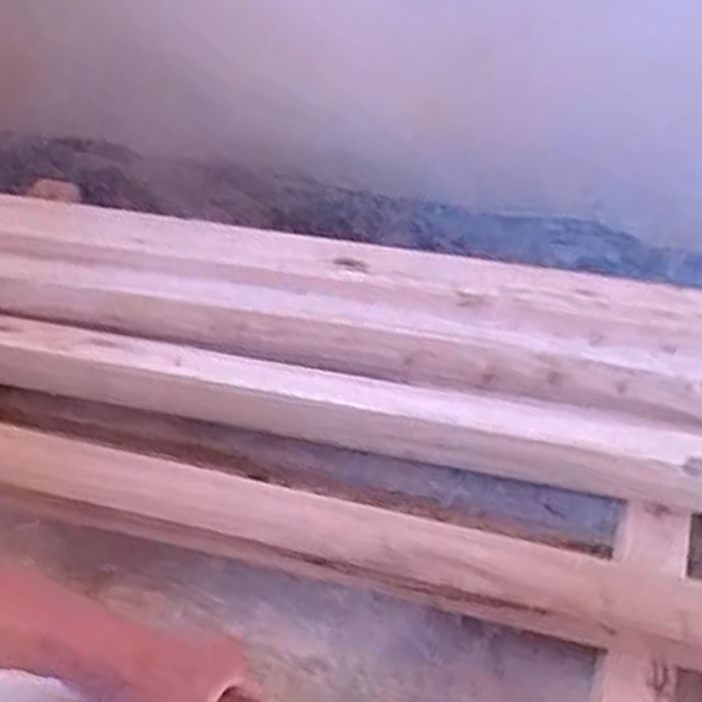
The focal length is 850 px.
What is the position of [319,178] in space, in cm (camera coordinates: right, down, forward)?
(-4.4, -22.2, 113.9)

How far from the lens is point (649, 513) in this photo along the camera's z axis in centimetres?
79.0

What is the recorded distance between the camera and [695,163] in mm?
990

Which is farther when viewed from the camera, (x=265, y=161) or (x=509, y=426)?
(x=265, y=161)

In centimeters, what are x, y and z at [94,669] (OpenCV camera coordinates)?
(-14.2, 17.7, 44.6)

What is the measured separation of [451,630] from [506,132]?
56.9 cm

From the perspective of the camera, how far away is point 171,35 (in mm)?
1066

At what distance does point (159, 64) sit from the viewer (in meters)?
1.09

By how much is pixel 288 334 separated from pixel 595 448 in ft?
0.95

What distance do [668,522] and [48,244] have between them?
0.63 metres

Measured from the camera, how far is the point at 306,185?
115.5 cm

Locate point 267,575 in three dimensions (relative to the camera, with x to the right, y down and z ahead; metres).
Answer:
(-0.073, 0.198, 0.727)

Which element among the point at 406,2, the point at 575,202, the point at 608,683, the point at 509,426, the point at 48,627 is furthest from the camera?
the point at 575,202

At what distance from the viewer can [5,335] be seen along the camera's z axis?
787 millimetres

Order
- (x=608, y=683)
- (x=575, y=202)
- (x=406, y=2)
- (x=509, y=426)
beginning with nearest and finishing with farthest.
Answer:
(x=608, y=683) < (x=509, y=426) < (x=406, y=2) < (x=575, y=202)

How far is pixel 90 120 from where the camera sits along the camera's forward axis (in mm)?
1162

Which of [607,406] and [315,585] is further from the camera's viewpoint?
[607,406]

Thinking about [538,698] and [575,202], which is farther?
[575,202]

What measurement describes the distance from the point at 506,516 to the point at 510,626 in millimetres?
173

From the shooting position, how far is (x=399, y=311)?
800 mm

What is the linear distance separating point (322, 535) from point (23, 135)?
0.79 meters

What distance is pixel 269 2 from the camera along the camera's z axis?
0.99 meters

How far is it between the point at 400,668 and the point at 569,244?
0.65 metres
